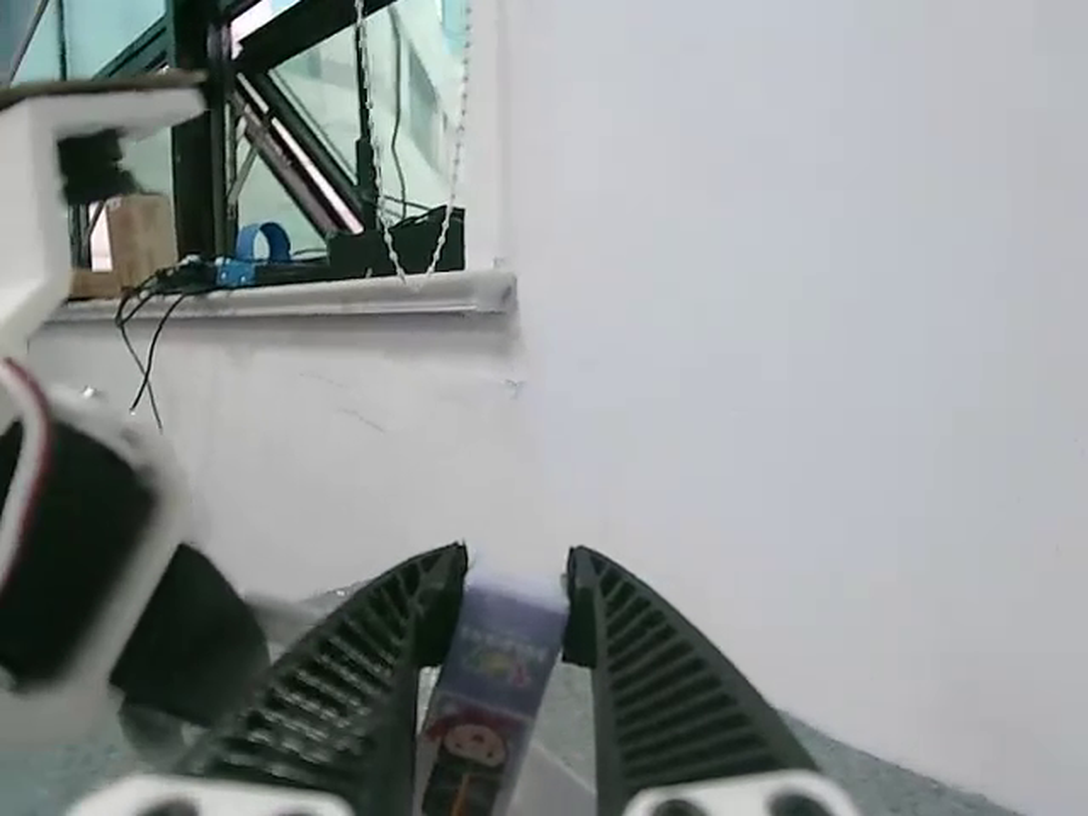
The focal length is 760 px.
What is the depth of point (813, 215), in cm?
40.6
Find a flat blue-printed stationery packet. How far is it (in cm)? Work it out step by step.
Position in the image: (488, 662)
Opposite edges: (436, 684), (537, 715)
Span in pixels = √((537 - 436)² + (715 - 684)²) = 106 px
Real span ≈ 1.7 cm
Depth = focal length · real span / span in pixels = 760 · 1.7 / 106 = 12.2 cm
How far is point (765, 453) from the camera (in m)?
0.435
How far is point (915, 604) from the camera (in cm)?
38.5
